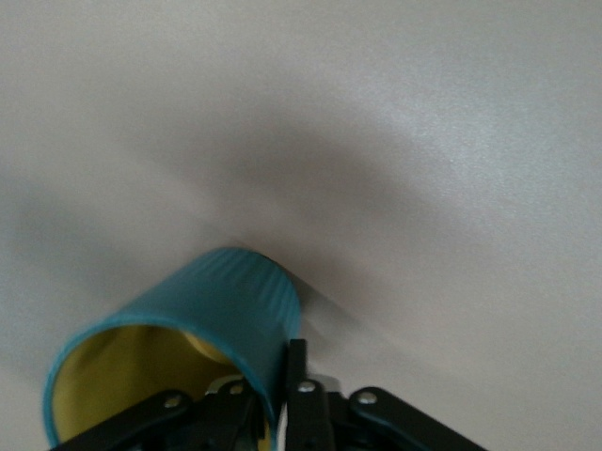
The cup located at (188,352) is at a depth of 206 millimeters.
For the point at (260,385) versus the point at (277,237), the deeper object is the point at (277,237).
Along the camera's viewing axis, the point at (60,292) is 228 millimeters out.
The straight-line distance between the cup located at (188,352) and the point at (277,237) is 84 millimeters.
